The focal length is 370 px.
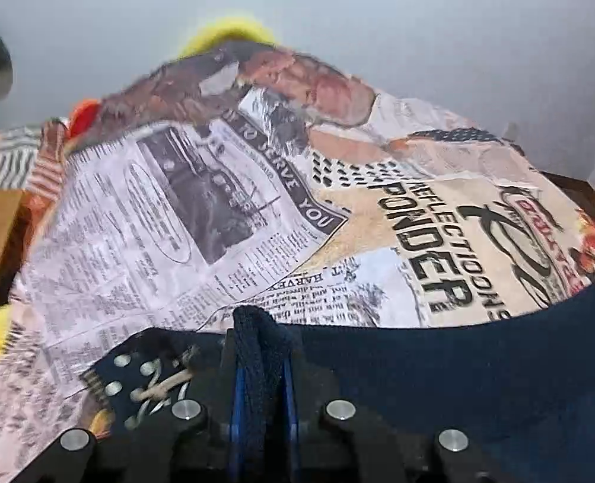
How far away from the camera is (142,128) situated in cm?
37.4

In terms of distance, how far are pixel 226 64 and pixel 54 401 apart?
1.532 ft

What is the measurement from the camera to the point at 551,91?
1.29m

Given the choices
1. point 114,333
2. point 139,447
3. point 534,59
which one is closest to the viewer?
point 139,447

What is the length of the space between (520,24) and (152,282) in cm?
157.8

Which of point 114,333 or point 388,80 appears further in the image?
point 388,80

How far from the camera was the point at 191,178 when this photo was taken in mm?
358

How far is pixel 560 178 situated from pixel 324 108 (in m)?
1.95

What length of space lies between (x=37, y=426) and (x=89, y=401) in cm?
4.7

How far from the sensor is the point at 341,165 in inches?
16.71

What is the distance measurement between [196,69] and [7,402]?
1.508 feet

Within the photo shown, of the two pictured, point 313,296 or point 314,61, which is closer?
point 313,296

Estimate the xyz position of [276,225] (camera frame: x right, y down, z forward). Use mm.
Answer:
(-20, -16, 352)

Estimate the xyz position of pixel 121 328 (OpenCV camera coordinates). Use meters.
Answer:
(-0.138, 0.069, 0.258)

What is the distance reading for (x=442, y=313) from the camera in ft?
0.83

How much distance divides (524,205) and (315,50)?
994mm

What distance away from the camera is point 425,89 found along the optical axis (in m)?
1.29

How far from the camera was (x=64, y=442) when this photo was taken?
5.6cm

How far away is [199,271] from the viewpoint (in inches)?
12.52

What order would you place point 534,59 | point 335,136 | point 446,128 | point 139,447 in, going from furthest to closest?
1. point 534,59
2. point 446,128
3. point 335,136
4. point 139,447

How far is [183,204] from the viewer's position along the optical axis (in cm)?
34.2

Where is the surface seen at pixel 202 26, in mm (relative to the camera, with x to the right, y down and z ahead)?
(-294, -708, 1014)

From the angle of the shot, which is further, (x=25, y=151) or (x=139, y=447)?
(x=25, y=151)
